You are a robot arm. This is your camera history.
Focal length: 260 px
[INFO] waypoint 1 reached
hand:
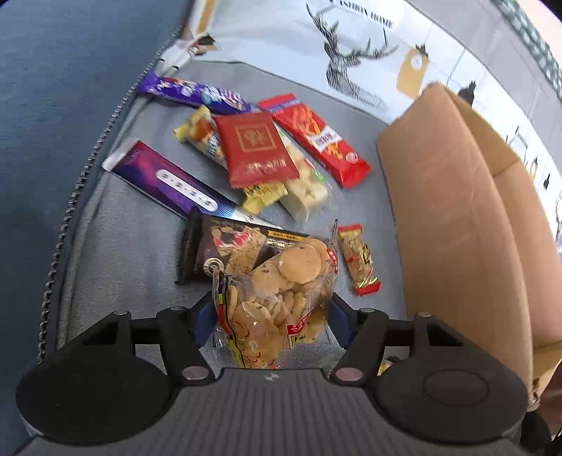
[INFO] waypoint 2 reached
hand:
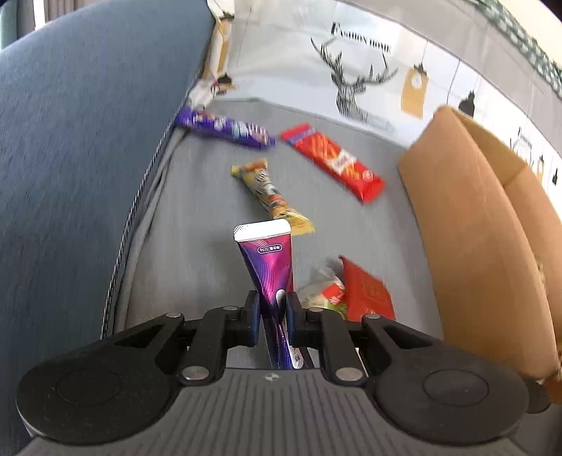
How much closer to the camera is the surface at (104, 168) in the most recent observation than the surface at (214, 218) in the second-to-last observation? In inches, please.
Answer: 2.3 inches
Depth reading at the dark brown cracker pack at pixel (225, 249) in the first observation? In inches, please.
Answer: 7.0 inches
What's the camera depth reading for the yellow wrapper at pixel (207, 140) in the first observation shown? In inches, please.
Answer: 8.1 inches
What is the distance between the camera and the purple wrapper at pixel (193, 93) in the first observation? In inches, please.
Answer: 8.9 inches
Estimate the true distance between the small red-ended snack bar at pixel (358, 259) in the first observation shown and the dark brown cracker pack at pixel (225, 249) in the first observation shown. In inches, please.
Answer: 4.7 inches
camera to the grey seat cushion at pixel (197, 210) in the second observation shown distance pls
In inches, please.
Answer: 9.4 inches
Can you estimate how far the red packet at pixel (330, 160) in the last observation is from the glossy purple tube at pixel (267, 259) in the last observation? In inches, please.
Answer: 8.4 inches
